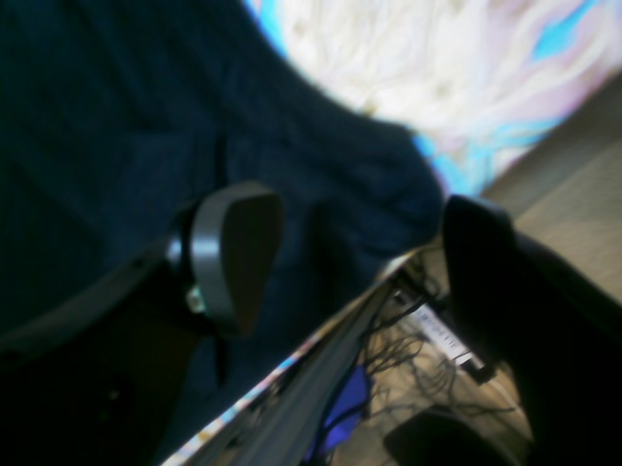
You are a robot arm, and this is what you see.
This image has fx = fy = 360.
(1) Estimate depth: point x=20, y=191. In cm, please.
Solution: 32.6 cm
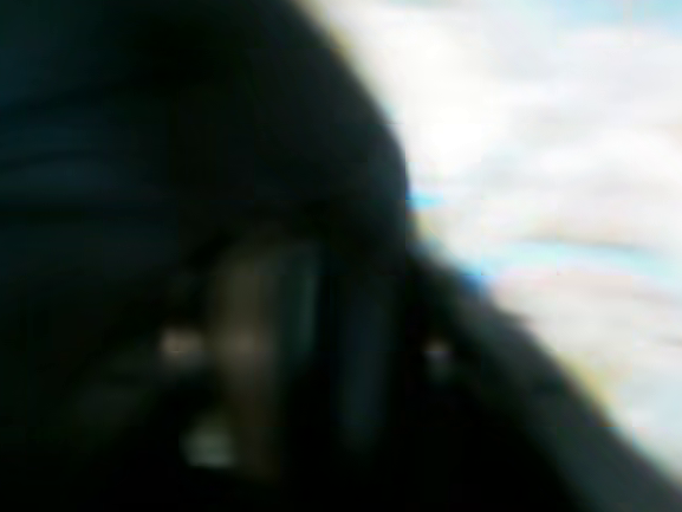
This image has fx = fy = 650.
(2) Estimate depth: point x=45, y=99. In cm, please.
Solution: 12.4 cm
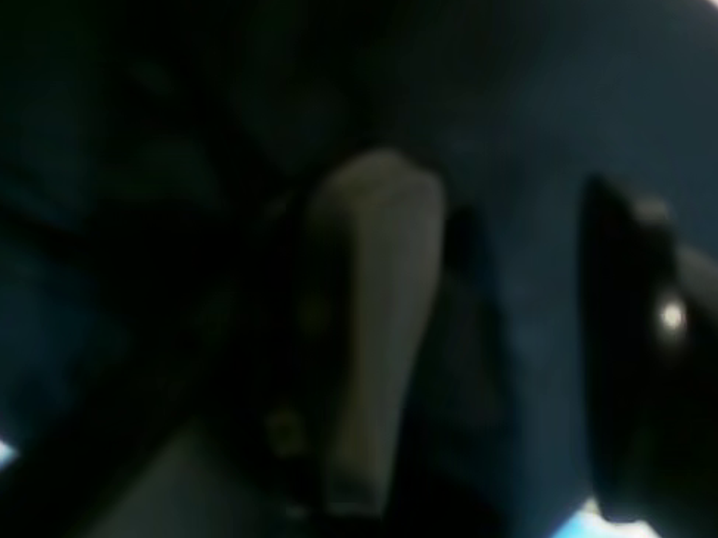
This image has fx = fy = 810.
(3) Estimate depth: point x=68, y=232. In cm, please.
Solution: 21.1 cm
